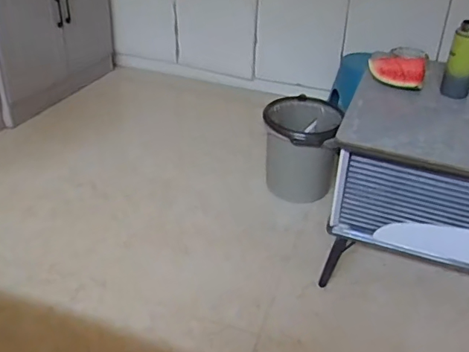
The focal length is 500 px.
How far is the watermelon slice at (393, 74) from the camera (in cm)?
139.1
